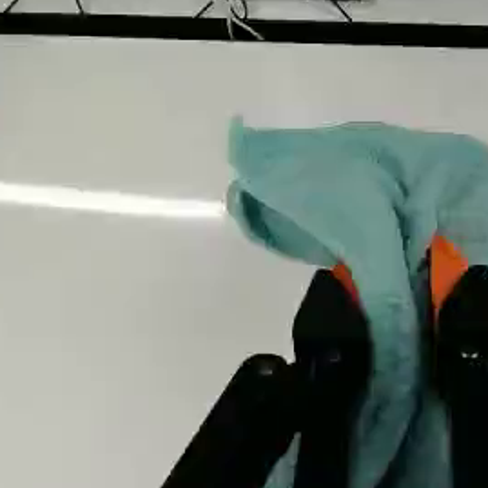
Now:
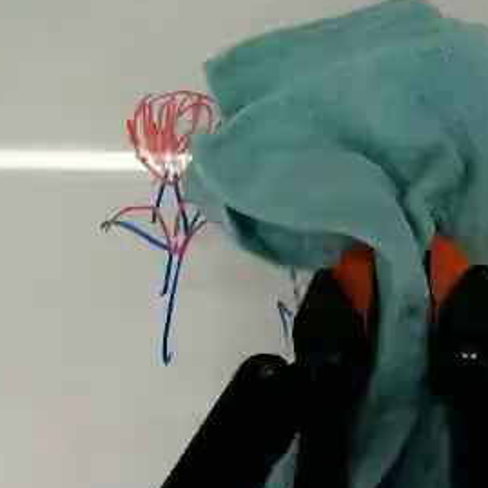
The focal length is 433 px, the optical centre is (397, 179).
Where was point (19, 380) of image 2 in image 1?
[243, 302]
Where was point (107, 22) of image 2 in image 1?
[294, 98]
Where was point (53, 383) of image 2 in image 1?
[265, 305]
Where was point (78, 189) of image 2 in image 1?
hidden
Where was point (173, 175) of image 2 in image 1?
hidden
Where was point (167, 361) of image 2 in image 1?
hidden
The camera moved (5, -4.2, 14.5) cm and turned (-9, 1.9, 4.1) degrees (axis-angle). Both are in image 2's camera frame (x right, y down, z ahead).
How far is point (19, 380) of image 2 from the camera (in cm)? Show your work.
Match in image 1: (243, 302)
Lens distortion: too large to triangulate
Depth by eye ≈ 19.6 cm
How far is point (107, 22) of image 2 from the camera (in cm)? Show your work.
Match in image 1: (294, 98)
Lens distortion: small
Without the rotation = (294, 98) rotated by (9, -1.9, -4.1) degrees = (266, 32)
Shift in x = 266 - 107 = 159 px
Pixels from centre = 266 - 397 = -131 px
Depth = (focal length · move right - pixels from centre · move ahead) / shift = (433 · 5 - (-131) · 14.5) / 159 = (2165 - (-1899.5)) / 159 = 4064.5 / 159 = 25.6 cm
